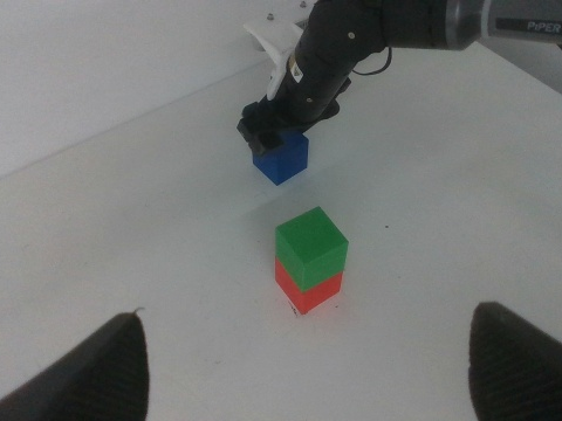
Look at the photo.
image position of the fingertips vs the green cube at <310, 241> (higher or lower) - lower
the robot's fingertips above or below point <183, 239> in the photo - below
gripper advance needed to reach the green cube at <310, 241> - 13 in
